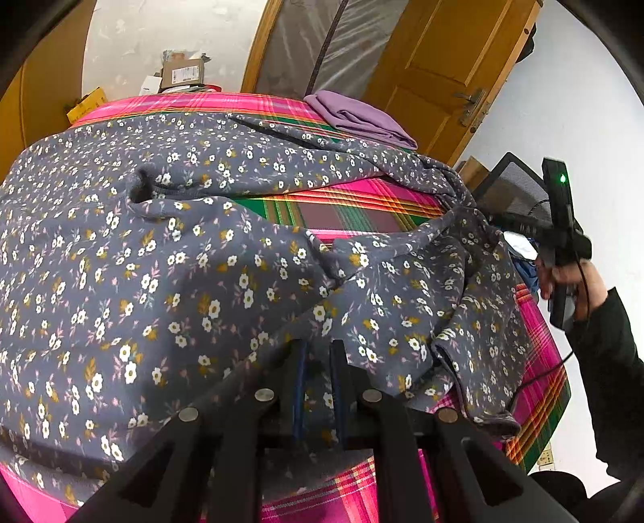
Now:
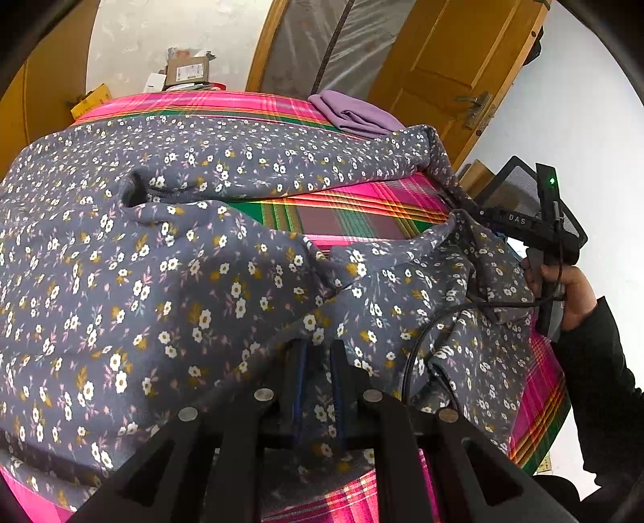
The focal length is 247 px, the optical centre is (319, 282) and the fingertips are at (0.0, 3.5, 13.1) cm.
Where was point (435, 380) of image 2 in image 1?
[438, 364]
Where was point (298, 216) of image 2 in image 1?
[300, 211]
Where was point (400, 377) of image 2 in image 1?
[403, 363]
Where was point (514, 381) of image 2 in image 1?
[513, 369]
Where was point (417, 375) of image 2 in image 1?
[420, 360]
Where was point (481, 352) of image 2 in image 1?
[480, 339]
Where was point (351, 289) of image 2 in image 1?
[355, 280]
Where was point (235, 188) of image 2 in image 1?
[239, 184]
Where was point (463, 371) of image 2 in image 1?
[465, 353]
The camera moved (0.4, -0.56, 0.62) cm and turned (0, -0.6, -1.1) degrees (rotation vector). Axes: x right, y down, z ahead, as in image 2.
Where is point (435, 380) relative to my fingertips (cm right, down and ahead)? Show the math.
Match in image 1: (438, 364)
Lens distortion: too large to triangulate
Depth ≈ 13.3 cm
Right of the camera ≈ 7.2 cm
Down from the camera ≈ 6.1 cm
From the fingertips = (right, down, depth) − fingertips = (7.2, 6.1, 13.3) − (0.0, 3.5, 13.1) = (7.2, 2.6, 0.2) cm
Between the fingers? no
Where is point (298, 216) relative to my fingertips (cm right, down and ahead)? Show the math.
Match in image 1: (300, 211)
Lens distortion: small
Corrected for the turn = (300, 211) rotated by (0, 0.6, 1.1) degrees = (304, 211)
Parallax in x = 304 − 298 = 6 px, too small to triangulate
Depth ≈ 19.9 cm
Right of the camera ≈ -1.7 cm
Down from the camera ≈ -5.5 cm
From the fingertips = (right, down, depth) − fingertips = (-1.7, -5.5, 19.9) − (0.0, 3.5, 13.1) = (-1.7, -9.0, 6.8) cm
Between the fingers? no
